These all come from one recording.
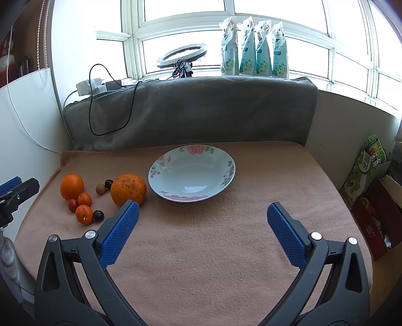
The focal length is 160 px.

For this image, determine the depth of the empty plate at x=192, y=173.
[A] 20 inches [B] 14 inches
B
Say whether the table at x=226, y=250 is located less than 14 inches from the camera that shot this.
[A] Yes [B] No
A
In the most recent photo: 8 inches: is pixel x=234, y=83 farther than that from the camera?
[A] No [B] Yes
B
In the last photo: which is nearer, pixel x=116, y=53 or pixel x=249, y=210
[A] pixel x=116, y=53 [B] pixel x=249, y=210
B
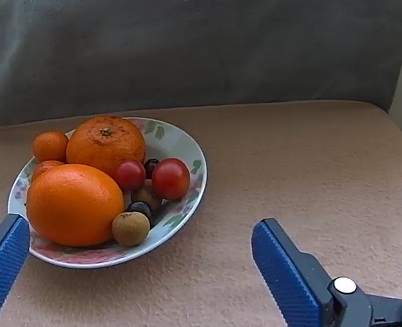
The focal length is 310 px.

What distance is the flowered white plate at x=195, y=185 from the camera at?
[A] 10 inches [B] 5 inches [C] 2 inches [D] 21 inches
A
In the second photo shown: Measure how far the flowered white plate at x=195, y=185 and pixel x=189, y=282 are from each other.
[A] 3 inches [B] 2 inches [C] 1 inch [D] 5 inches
A
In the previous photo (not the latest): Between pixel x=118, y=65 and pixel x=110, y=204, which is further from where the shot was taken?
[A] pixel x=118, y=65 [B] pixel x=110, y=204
A
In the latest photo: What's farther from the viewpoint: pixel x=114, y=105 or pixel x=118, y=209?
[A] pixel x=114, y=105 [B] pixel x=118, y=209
A
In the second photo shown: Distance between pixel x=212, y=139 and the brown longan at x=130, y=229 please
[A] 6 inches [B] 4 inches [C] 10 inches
A
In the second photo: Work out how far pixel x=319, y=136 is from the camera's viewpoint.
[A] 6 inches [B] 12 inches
B
